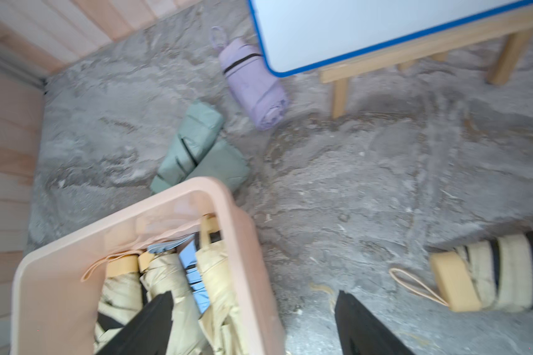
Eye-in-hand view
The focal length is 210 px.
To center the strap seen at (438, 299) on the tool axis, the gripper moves 20.3 cm to the right and 12.4 cm down.
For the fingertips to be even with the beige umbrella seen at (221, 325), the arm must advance 7.4 cm.
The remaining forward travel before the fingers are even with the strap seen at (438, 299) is 9.6 cm.
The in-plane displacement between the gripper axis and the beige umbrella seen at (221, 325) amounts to 3.8 cm to the left and 13.5 cm down.
